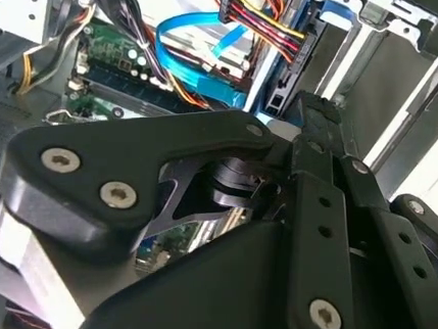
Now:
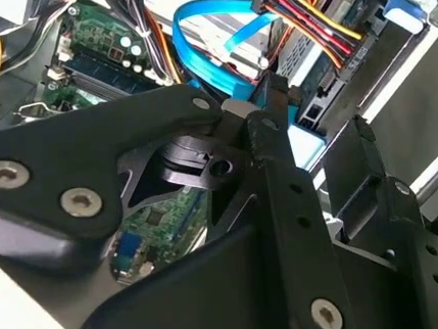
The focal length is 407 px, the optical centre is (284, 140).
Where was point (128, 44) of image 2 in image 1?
[134, 56]
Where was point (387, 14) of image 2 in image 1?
[322, 17]
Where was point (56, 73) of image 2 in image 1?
[76, 84]
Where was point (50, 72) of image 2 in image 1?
[71, 83]
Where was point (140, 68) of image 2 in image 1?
[146, 76]
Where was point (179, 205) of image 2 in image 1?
hidden
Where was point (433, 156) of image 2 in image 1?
[380, 134]
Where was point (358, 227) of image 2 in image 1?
hidden
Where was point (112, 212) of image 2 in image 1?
on the gripper
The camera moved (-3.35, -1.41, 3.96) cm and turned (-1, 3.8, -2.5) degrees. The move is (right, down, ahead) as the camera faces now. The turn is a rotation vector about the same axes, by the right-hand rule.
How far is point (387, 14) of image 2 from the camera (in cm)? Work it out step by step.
Match in image 1: (322, 17)
Lens distortion: small
With the camera's turn undone = (322, 17) rotated by (1, -3.8, 2.5) degrees = (301, 11)
Shift in x = 301 - 387 = -86 px
Pixels from centre = 301 - 284 = 17 px
Depth = (focal length · move right - pixels from centre · move ahead) / shift = (407 · (-3.35) - 17 · 3.96) / (-86) = (-1363.45 - 67.32) / (-86) = -1430.77 / (-86) = 16.6 cm
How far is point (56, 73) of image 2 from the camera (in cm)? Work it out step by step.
Match in image 1: (76, 84)
Lens distortion: small
With the camera's turn undone = (76, 84) rotated by (1, -3.8, 2.5) degrees = (43, 65)
Shift in x = 43 - 56 = -13 px
Pixels from centre = 43 - 284 = -241 px
Depth = (focal length · move right - pixels from centre · move ahead) / shift = (407 · (-3.35) - (-241) · 3.96) / (-13) = (-1363.45 - (-954.36)) / (-13) = -409.09 / (-13) = 31.5 cm
